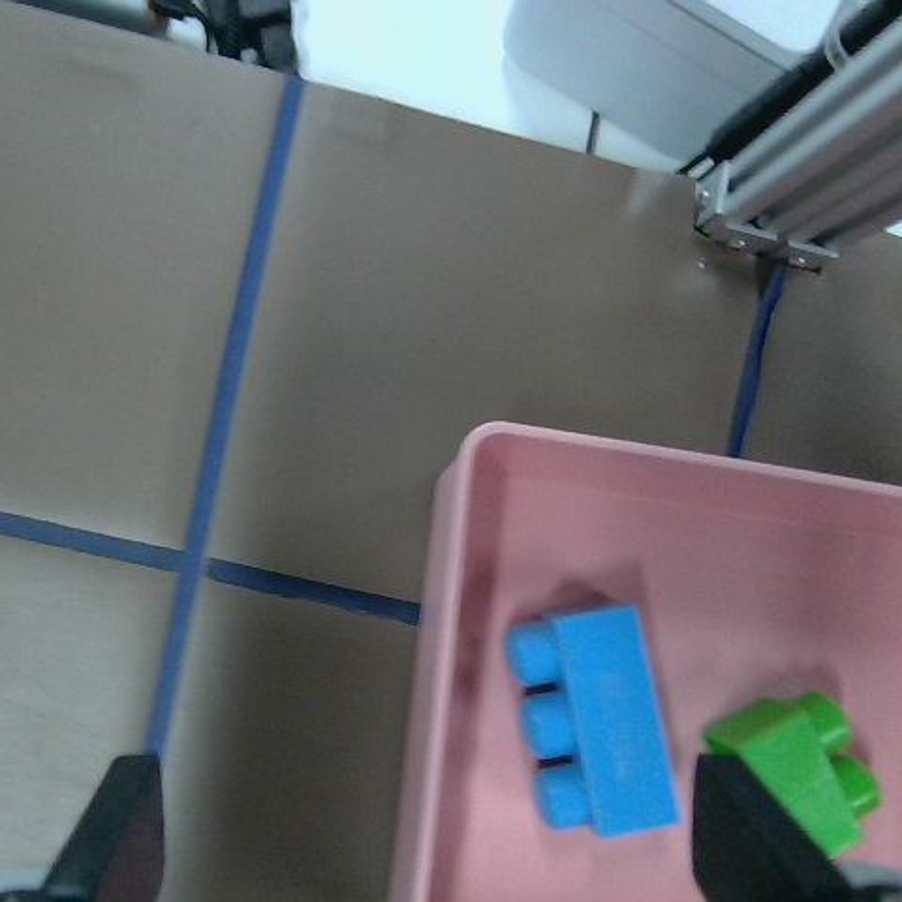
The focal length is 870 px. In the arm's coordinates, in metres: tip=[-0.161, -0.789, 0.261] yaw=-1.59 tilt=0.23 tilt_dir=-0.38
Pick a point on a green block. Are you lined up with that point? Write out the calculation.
Green block: pixel (788, 741)
Going straight down, the gripper lands at: (353, 630)
Offset right in the picture ≈ 0.194 m
Offset up in the picture ≈ -0.052 m
Picture right, in the arm's axes = (cos(yaw), sin(yaw)) = (cos(-1.59), sin(-1.59)) = (-0.019, -1.000)
Picture up, in the arm's axes = (-sin(yaw), cos(yaw)) = (1.000, -0.019)
Move = offset right · picture right + offset up · picture up = 0.194 · (-0.019, -1.000) + (-0.052) · (1.000, -0.019) = (-0.056, -0.193) m
Goal = tip + move = (-0.161, -0.789) + (-0.056, -0.193) = (-0.217, -0.982) m
Length of the move = √((-0.056)² + (-0.193)²) = 0.201 m
Lined up (within 0.02 m)? 0.201 ≥ 0.02, so no
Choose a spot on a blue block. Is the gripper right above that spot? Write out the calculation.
Blue block: pixel (596, 718)
Going straight down, the gripper lands at: (353, 630)
Offset right in the picture ≈ 0.107 m
Offset up in the picture ≈ -0.039 m
Picture right, in the arm's axes = (cos(yaw), sin(yaw)) = (cos(-1.59), sin(-1.59)) = (-0.019, -1.000)
Picture up, in the arm's axes = (-sin(yaw), cos(yaw)) = (1.000, -0.019)
Move = offset right · picture right + offset up · picture up = 0.107 · (-0.019, -1.000) + (-0.039) · (1.000, -0.019) = (-0.041, -0.106) m
Goal = tip + move = (-0.161, -0.789) + (-0.041, -0.106) = (-0.202, -0.895) m
Length of the move = √((-0.041)² + (-0.106)²) = 0.114 m
Lined up (within 0.02 m)? 0.114 ≥ 0.02, so no
